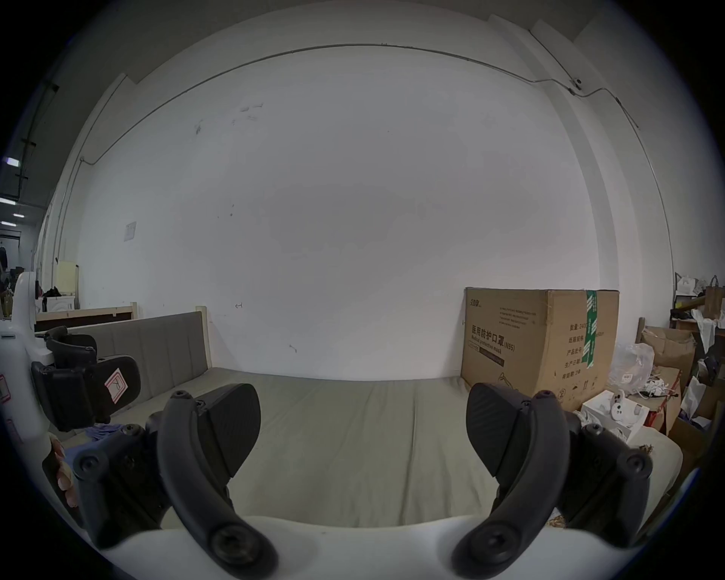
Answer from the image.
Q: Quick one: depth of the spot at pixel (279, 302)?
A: 111.0 cm
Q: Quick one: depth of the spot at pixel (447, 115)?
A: 104.5 cm
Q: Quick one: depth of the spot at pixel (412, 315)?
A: 109.6 cm
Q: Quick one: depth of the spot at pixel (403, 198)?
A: 108.4 cm
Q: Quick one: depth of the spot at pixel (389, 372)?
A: 110.1 cm
